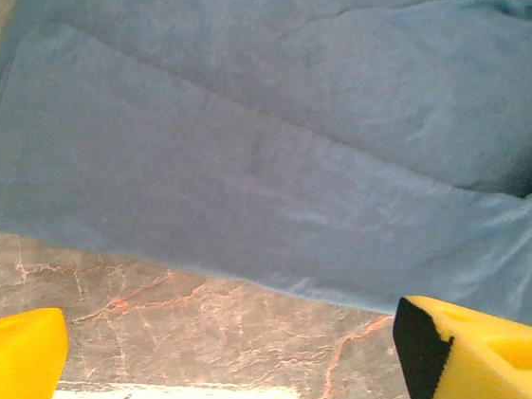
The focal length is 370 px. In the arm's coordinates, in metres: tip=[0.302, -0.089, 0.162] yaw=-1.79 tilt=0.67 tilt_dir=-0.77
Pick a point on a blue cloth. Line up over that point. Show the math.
Blue cloth: at (301, 123)
Spot straight below the gripper: (138, 260)
Gap right in the image ≈ 0.120 m
Gap up in the image ≈ 0.096 m
Image right, in the arm's axes = (cos(yaw), sin(yaw)) = (cos(-1.79), sin(-1.79)) = (-0.217, -0.976)
Image up, in the arm's axes = (-sin(yaw), cos(yaw)) = (0.976, -0.217)
Move = gap right * image right + gap up * image up = 0.120 * (-0.217, -0.976) + 0.096 * (0.976, -0.217) = (0.068, -0.138) m
Target = tip + move = (0.302, -0.089) + (0.068, -0.138) = (0.370, -0.227) m
Distance to move = sqrt(0.068^2 + (-0.138)^2) = 0.154 m
Already lined up (within 0.02 m)? 0.154 >= 0.02, so no
